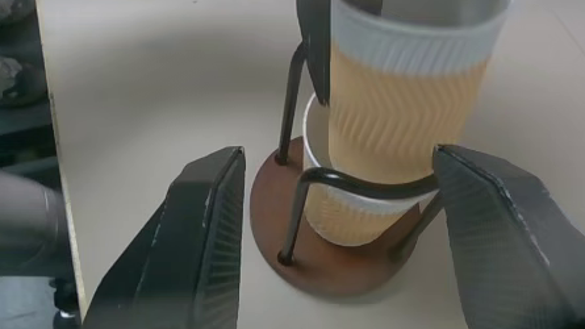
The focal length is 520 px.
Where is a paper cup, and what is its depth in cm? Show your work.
Position in the image: (406, 67)
Edges: (331, 65), (486, 66)
Size in pixels = sqrt((486 - 331)^2 + (66 - 65)^2) = 155 px
True size ≈ 5.6 cm
Distance = focal length * true size / size in pixels = 520 * 5.6 / 155 = 18.8 cm
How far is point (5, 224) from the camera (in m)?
0.440
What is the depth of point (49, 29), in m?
0.380
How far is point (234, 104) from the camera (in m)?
0.358
